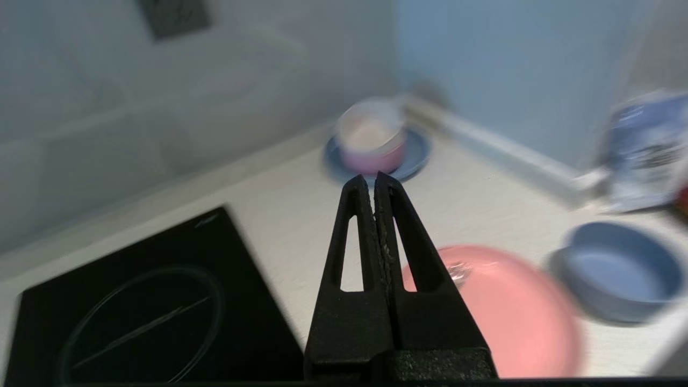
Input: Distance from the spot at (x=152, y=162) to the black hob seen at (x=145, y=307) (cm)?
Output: 25.6 cm
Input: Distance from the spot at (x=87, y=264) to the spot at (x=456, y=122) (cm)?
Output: 67.5 cm
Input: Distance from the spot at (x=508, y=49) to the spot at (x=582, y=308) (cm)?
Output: 35.8 cm
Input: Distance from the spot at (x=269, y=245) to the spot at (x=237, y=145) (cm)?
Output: 23.9 cm
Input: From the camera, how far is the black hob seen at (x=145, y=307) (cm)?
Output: 47.0 cm
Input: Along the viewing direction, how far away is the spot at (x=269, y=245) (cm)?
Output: 53.6 cm
